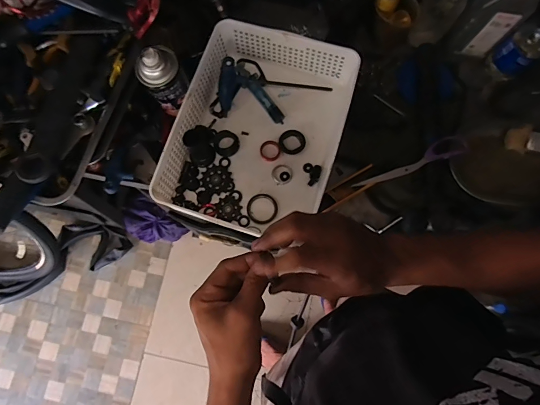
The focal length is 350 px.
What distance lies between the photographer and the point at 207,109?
624mm

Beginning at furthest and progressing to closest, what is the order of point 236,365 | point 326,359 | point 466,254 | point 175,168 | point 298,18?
1. point 298,18
2. point 175,168
3. point 326,359
4. point 466,254
5. point 236,365

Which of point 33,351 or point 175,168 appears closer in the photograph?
point 175,168

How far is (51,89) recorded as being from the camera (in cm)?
53.9

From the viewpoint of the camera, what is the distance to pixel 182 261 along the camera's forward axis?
1.471m

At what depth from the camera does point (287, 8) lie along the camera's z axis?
69.6cm

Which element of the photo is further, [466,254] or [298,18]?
[298,18]

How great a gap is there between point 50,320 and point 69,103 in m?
1.189

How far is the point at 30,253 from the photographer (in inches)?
51.40

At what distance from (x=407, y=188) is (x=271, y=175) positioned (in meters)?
0.226

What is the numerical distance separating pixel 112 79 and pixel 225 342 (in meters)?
0.461

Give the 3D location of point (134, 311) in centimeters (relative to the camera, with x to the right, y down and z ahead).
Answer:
(-54.4, 43.7, 138.8)

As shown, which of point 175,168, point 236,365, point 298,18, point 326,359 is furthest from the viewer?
point 298,18

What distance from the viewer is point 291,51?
600mm

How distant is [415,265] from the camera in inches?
14.75

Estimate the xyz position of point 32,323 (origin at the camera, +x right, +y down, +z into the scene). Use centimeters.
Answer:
(-94.8, 48.3, 137.4)

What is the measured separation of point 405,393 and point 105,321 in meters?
1.364

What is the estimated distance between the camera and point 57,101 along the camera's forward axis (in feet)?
1.744

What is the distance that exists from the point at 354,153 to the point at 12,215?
547mm

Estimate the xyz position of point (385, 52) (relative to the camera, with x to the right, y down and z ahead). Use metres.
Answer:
(0.229, -0.298, 0.704)

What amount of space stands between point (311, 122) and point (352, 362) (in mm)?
400

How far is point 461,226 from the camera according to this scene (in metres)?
0.576

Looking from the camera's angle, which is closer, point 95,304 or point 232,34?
point 232,34
